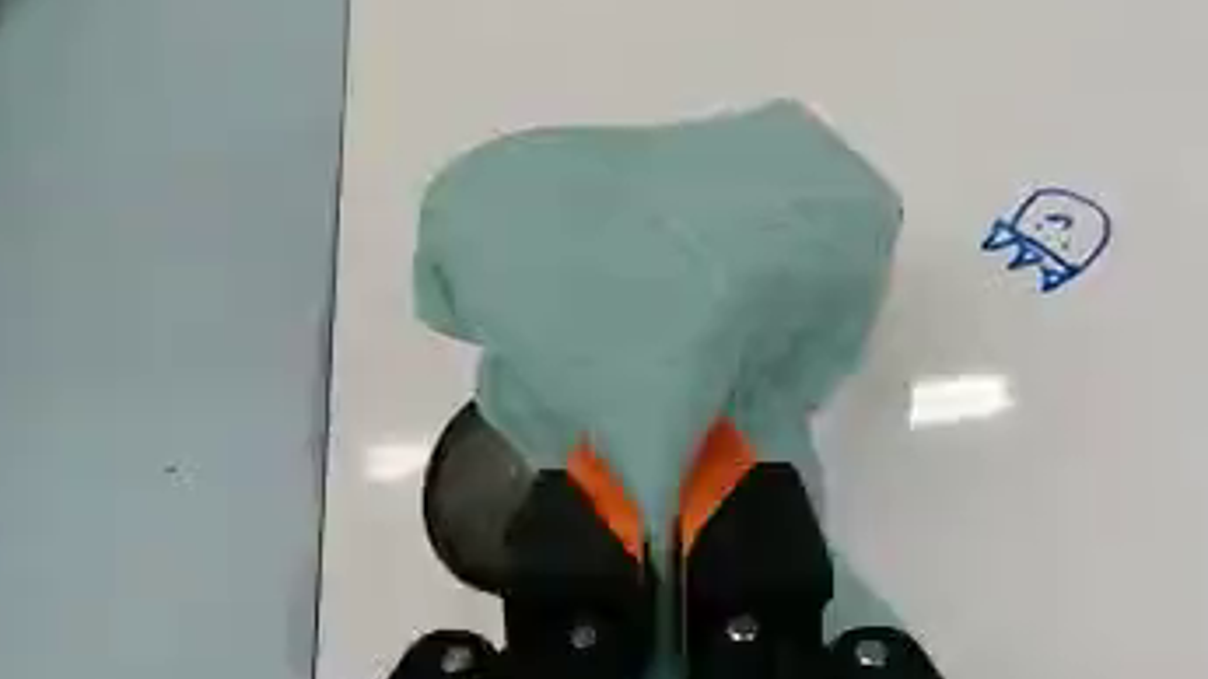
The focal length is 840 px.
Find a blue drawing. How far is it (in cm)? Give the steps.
Pixel: (1052, 239)
Edge pixels: (1020, 270), (1084, 196)
Size in the image = sqrt((1084 - 1020)**2 + (270 - 196)**2) = 98 px
Physical size ~ 4.0 cm
Distance = focal length * physical size / size in the image = 840 * 4.0 / 98 = 34.3 cm
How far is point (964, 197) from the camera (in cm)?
34.7
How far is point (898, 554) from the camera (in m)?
0.308
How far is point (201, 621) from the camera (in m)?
1.248
